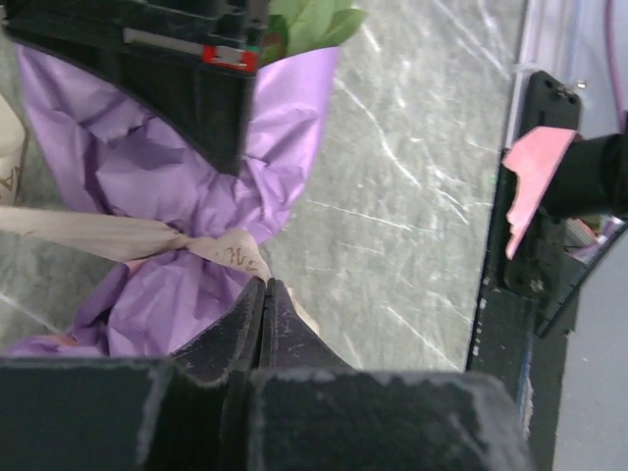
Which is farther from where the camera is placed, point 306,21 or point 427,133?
point 427,133

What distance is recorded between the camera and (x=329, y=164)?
0.943 feet

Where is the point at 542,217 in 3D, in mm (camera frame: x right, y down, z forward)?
(193, -15, 371)

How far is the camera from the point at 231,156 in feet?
0.698

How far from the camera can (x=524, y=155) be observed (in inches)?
14.49

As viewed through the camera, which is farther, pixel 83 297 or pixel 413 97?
pixel 413 97

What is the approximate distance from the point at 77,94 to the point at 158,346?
0.124 metres

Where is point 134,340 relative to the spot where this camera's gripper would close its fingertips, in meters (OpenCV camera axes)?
(-0.064, 0.029, 0.036)

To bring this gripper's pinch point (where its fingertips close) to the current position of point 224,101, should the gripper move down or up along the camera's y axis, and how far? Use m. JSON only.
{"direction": "up", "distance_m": 0.079}

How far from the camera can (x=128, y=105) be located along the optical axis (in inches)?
7.96

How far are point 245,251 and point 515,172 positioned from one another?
0.892 ft

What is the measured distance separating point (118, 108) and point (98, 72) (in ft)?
0.093

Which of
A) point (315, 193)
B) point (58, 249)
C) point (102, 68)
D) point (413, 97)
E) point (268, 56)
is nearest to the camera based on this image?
point (102, 68)

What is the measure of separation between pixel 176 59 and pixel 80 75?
7.0 cm

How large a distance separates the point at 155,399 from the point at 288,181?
0.215 m

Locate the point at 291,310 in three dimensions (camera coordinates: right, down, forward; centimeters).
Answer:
(-0.6, 1.9, 10.9)

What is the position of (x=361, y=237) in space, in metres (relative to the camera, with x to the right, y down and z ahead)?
(0.032, 0.002, 0.297)

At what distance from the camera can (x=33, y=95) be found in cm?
18.5

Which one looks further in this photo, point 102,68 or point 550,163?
point 550,163

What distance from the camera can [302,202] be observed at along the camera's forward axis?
276mm

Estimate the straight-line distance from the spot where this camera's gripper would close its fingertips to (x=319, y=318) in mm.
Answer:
135

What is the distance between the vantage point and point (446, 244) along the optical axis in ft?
1.104

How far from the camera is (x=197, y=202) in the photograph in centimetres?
21.6

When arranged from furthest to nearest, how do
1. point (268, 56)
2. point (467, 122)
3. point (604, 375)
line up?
point (604, 375)
point (467, 122)
point (268, 56)

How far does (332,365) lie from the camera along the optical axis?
0.078 m

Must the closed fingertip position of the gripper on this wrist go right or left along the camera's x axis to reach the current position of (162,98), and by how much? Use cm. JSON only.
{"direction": "left", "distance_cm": 5.3}

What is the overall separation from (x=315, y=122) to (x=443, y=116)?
0.143 metres
